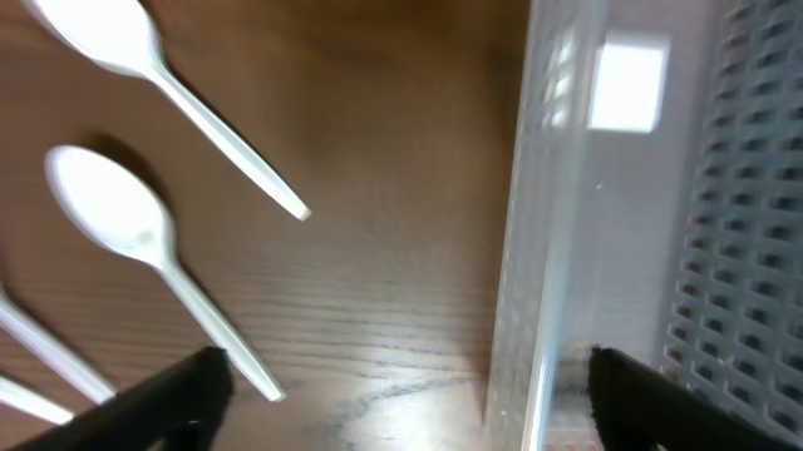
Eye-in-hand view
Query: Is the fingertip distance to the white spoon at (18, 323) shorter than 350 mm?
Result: yes
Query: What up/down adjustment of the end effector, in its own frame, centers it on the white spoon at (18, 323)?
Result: down 70 mm
